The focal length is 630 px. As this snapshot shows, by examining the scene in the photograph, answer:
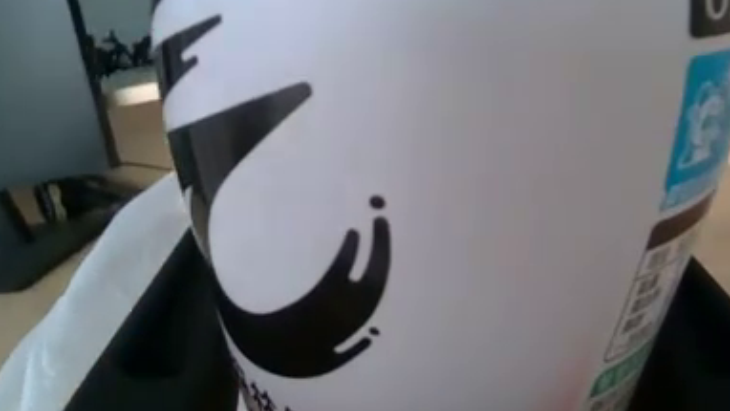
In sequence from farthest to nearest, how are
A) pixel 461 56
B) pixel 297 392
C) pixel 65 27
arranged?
pixel 65 27 → pixel 297 392 → pixel 461 56

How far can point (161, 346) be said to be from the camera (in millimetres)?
90

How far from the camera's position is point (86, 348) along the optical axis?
45.3 cm

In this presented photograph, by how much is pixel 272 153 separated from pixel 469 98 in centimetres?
2.1

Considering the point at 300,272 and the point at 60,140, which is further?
the point at 60,140

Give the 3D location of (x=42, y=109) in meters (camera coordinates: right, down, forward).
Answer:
(-0.354, -0.105, 0.697)

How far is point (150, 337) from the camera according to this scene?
89 millimetres

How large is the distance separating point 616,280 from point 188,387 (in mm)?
54

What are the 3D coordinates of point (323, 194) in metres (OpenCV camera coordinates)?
(-0.004, -0.001, 0.064)

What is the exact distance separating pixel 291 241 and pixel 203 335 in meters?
0.031

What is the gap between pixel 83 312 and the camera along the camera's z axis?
46.5 cm

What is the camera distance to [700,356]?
0.085 metres

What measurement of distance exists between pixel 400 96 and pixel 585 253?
26 mm

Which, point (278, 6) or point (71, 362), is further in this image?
point (71, 362)

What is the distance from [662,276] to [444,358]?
27 millimetres

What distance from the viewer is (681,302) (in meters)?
0.093

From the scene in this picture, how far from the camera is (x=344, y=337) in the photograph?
0.231ft

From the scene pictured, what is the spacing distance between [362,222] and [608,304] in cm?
2.9

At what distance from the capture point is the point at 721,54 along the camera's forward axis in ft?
0.197

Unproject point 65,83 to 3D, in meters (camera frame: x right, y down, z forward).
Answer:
(-0.318, -0.130, 0.674)

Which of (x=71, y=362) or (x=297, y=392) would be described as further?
(x=71, y=362)

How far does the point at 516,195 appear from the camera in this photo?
61 millimetres

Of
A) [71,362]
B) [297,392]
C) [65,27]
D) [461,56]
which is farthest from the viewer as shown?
[65,27]
